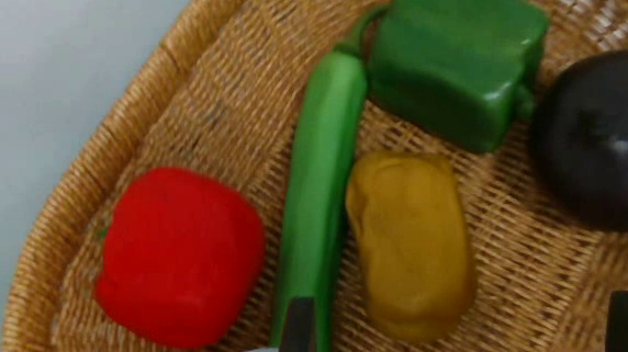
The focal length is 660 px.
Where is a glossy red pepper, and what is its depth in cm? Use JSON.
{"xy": [176, 254], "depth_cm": 27.1}
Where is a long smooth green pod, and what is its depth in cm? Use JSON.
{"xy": [317, 194], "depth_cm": 31.6}
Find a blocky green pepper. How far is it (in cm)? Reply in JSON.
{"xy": [461, 57], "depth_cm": 30.4}
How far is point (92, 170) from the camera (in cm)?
29.1
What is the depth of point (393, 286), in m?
0.281
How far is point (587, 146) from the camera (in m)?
0.282
